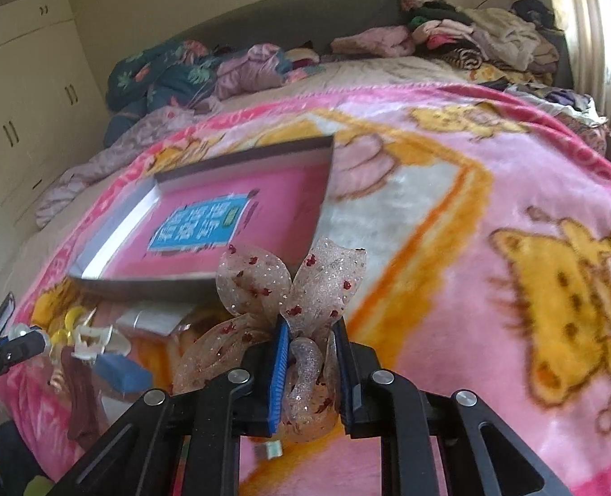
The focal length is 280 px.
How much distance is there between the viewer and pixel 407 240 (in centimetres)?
20.6

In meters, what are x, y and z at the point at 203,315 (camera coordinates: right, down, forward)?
(-0.080, 0.052, 0.201)

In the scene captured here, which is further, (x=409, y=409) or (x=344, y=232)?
(x=344, y=232)

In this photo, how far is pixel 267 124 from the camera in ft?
1.793

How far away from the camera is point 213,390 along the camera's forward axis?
68 mm

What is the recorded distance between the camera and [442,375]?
0.128 m

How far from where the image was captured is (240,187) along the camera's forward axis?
0.345m

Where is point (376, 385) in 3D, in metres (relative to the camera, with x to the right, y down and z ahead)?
(0.021, 0.040, 0.072)

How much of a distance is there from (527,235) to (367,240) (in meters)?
0.145

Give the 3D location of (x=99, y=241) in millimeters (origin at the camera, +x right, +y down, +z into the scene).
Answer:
(-276, -10, 295)

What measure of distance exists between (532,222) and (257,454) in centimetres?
28.5

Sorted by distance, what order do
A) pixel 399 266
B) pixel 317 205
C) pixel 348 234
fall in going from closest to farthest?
pixel 399 266, pixel 348 234, pixel 317 205

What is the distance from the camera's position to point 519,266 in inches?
6.22

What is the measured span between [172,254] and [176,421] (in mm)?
241

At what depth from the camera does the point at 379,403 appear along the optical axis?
69 millimetres

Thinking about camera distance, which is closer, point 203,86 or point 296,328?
point 296,328

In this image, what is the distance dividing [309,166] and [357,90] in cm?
44.5

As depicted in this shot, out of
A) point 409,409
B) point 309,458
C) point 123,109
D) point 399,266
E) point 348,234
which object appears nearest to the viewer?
point 409,409

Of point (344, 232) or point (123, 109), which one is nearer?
point (344, 232)

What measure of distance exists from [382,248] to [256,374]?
0.154 m

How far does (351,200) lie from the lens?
10.64 inches

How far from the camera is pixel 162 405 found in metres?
0.060

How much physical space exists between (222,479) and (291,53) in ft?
6.437
